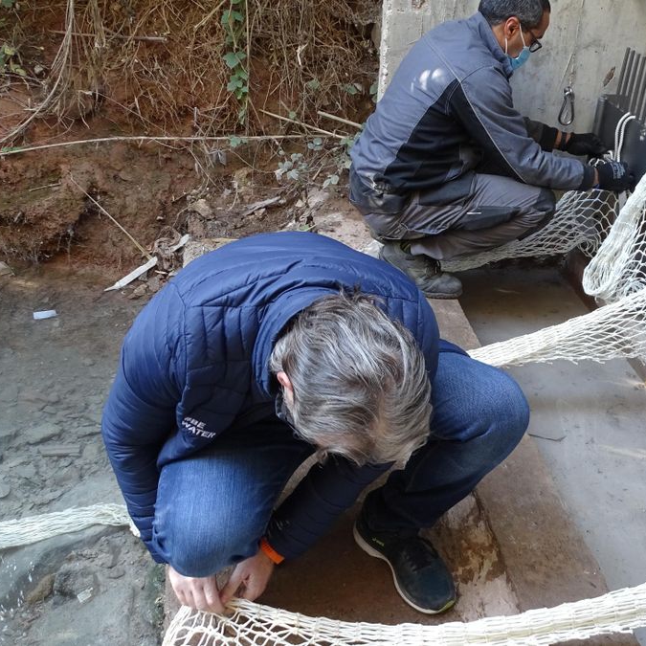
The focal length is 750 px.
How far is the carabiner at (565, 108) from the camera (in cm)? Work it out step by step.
Edge pixels: (571, 86), (563, 126)
Physical span ≈ 18.4 cm
Span in pixels = √((571 - 563)² + (126 - 86)²) = 41 px
Depth = focal length × physical span / span in pixels = 750 × 18.4 / 41 = 336.6 cm
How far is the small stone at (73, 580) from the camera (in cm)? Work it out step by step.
Edge pixels: (53, 582), (99, 582)
Physical span ≈ 13.2 cm
Span in pixels = 99 - 53 = 46 px
Depth = focal length × physical span / span in pixels = 750 × 13.2 / 46 = 215.2 cm
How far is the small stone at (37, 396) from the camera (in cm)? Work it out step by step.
Edge pixels: (19, 394), (60, 400)
Physical span ≈ 16.1 cm
Span in pixels = √((60 - 19)² + (400 - 394)²) = 41 px
Depth = focal length × physical span / span in pixels = 750 × 16.1 / 41 = 294.5 cm
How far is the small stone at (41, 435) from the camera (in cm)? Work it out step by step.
Edge pixels: (22, 439), (60, 427)
Physical span ≈ 14.9 cm
Span in pixels = √((60 - 22)² + (439 - 427)²) = 40 px
Depth = focal length × physical span / span in pixels = 750 × 14.9 / 40 = 279.4 cm
